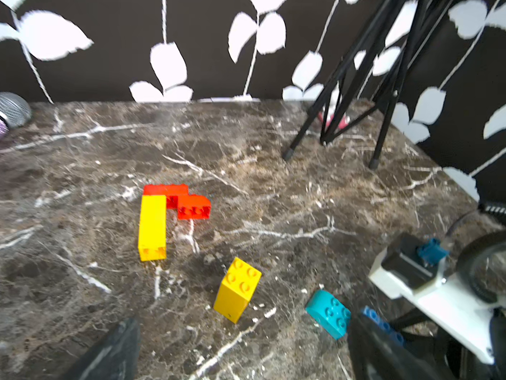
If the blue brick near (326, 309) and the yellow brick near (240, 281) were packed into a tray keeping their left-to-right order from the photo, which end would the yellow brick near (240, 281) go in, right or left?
Left
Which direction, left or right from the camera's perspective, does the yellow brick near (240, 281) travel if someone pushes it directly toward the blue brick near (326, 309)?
Right
